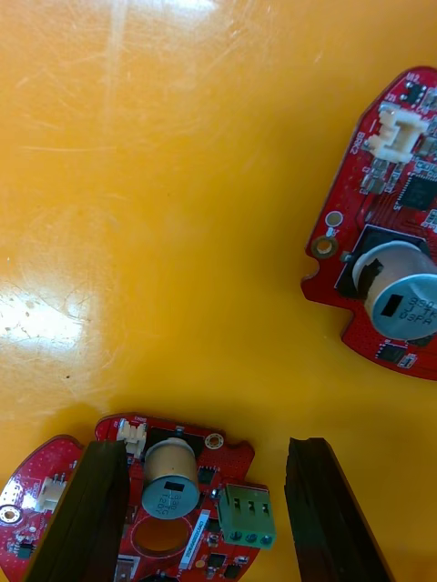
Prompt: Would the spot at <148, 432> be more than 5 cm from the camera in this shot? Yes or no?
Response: Yes.

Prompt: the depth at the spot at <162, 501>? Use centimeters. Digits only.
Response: 10.6

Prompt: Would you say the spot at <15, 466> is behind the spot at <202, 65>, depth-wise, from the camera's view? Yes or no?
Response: Yes.

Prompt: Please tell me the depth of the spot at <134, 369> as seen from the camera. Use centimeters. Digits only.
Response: 10.6

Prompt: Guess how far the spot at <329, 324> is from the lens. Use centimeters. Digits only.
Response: 9.7

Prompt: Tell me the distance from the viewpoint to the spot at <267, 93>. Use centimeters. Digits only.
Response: 7.4

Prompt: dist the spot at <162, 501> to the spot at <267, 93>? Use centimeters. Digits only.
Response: 11.3

